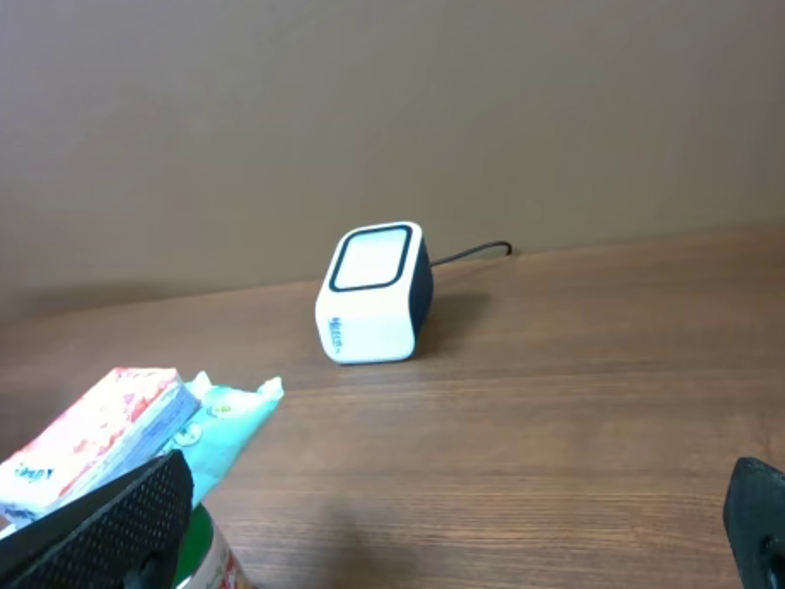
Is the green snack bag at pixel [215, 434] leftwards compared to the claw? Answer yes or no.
yes
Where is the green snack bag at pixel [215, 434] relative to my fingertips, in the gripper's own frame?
left: 11.5 cm, down: 10.2 cm and forward: 13.3 cm
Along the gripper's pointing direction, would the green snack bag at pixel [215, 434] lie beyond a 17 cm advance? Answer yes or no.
no
